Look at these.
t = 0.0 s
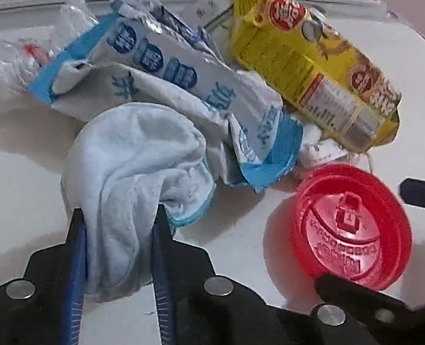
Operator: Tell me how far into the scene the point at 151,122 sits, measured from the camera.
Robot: 14.1 cm
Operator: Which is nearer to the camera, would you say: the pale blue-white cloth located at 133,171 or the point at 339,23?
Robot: the pale blue-white cloth located at 133,171
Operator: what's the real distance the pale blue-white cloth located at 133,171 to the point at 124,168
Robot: 0.4 cm
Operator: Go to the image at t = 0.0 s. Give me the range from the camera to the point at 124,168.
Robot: 12.9 cm
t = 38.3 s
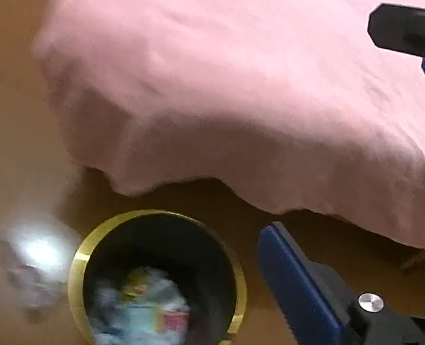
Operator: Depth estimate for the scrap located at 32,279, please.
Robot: 64.7 cm
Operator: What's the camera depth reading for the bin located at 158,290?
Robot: 66.9 cm
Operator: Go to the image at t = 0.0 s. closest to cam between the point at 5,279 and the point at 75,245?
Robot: the point at 75,245
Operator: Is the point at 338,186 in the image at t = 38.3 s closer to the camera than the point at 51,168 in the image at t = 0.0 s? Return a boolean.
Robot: false
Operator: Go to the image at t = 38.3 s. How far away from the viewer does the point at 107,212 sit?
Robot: 77.7 cm
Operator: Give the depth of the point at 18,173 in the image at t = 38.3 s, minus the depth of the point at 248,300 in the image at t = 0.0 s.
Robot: 66.5 cm
